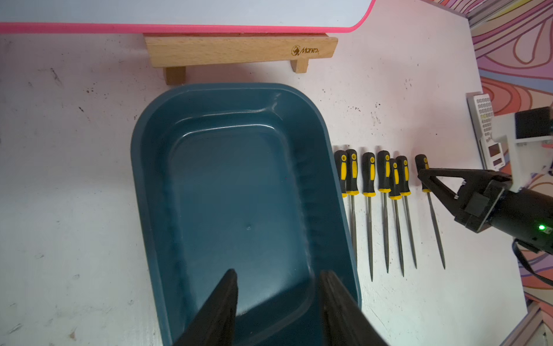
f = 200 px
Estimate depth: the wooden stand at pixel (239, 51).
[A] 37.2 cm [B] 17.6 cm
B
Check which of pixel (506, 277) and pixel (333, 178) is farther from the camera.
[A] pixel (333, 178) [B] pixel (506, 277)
B
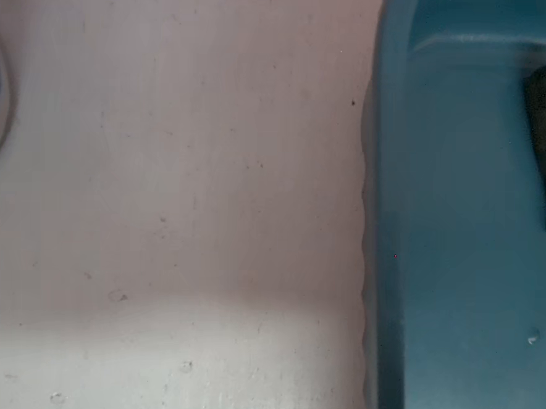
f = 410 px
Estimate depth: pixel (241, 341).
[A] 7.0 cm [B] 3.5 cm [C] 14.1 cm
C
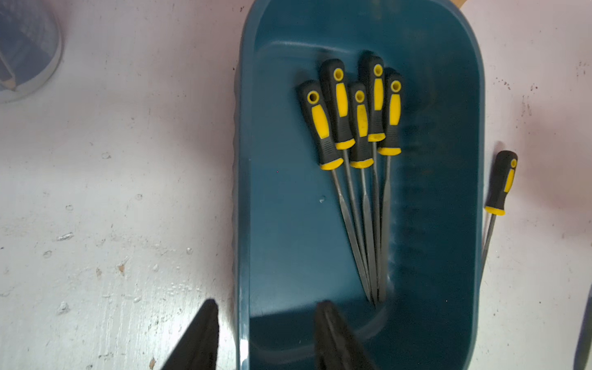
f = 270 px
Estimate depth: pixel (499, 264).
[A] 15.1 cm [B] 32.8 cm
B
